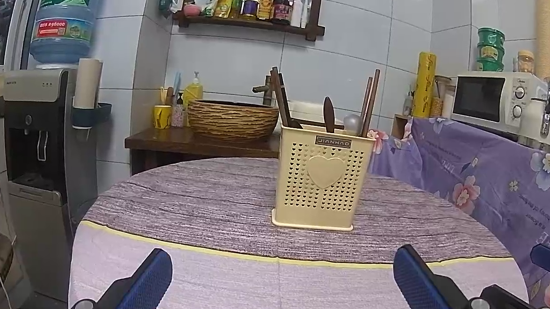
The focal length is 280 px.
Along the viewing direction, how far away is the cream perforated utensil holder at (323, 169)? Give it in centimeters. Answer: 41 cm
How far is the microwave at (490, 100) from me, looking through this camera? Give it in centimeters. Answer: 87 cm
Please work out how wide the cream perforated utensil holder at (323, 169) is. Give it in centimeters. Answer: 13 cm
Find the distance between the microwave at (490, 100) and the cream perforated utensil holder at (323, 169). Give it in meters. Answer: 0.97 m
